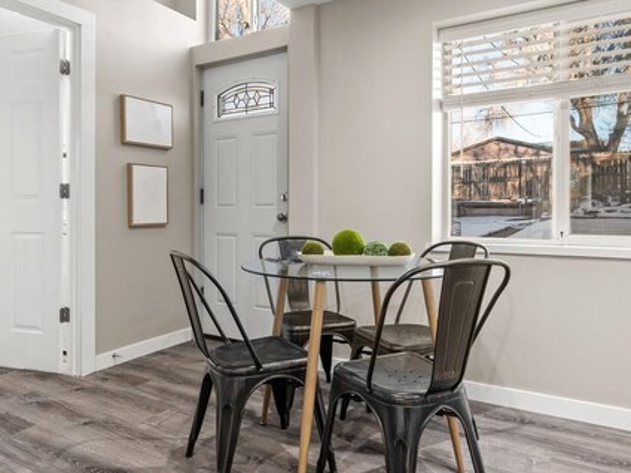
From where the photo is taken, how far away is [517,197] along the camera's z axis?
9.22ft

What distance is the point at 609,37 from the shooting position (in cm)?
252

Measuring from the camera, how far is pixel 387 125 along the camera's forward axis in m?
3.06

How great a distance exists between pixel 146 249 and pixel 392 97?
208 cm

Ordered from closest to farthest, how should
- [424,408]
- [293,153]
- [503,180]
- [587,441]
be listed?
[424,408], [587,441], [503,180], [293,153]

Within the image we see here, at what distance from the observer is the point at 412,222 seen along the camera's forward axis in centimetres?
300

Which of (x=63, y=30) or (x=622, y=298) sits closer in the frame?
(x=622, y=298)

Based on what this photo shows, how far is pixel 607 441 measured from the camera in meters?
2.30

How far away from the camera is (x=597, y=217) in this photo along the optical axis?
8.52 ft

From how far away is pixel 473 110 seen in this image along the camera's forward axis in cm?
292

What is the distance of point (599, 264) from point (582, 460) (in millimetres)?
943

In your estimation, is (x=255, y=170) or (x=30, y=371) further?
(x=255, y=170)

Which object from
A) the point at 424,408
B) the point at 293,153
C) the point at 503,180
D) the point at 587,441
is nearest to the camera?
the point at 424,408

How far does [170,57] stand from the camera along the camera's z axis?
3.82 metres

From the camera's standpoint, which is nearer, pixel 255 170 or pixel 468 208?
pixel 468 208

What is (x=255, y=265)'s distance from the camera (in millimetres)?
2164

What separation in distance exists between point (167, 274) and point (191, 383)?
3.56 ft

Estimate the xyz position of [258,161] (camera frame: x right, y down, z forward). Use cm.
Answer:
(-45, -58, 378)

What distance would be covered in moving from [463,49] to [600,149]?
0.95m

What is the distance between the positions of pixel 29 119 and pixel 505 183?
3045 millimetres

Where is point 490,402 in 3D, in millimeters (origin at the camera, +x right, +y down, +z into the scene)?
(975, 926, 2755)

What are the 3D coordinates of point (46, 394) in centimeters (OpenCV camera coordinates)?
(-156, 92, 281)

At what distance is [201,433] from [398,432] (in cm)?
118
